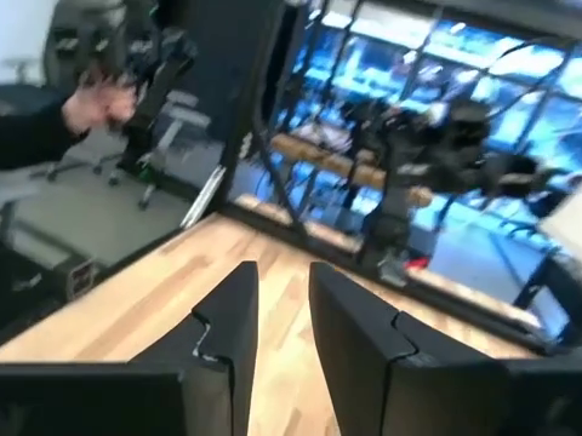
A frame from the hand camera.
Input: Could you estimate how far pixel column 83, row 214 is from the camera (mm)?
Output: 2221 mm
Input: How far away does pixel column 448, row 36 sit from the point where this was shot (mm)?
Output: 4117 mm
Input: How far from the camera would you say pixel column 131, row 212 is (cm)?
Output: 242.0 cm
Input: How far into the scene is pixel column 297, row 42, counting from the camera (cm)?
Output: 281.5 cm
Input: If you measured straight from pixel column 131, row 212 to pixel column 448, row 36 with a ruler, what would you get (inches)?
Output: 140.9 in
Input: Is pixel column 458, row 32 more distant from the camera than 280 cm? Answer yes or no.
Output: yes
